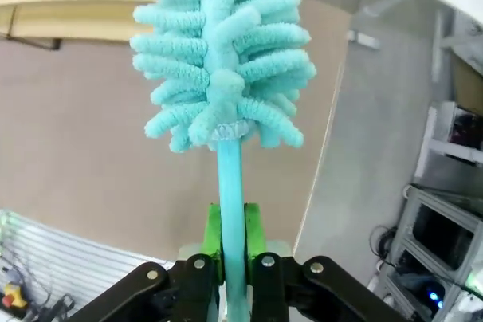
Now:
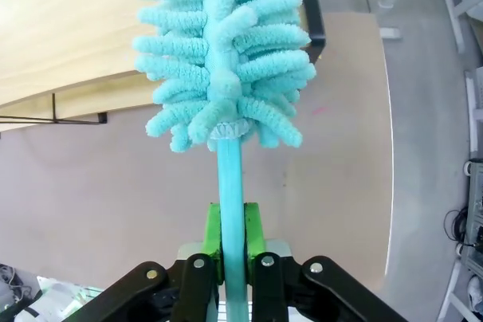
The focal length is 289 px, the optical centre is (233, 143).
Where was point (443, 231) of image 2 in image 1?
[368, 243]
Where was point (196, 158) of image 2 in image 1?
[132, 102]
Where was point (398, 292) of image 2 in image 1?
hidden
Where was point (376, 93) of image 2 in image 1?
[324, 87]
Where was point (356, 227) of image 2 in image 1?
[270, 211]
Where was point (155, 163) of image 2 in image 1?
[92, 99]
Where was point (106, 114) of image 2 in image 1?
[60, 41]
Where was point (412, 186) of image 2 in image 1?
[347, 191]
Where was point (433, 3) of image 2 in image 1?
[421, 27]
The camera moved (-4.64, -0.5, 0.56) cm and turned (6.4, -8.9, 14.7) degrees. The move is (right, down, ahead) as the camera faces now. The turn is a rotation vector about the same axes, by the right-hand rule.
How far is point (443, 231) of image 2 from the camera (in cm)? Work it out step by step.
In image 1: (368, 243)
Lens distortion: too large to triangulate
Depth by eye ~ 131.4 cm
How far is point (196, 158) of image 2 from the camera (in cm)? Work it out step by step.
In image 1: (132, 102)
Lens distortion: too large to triangulate
Depth by eye ~ 57.1 cm
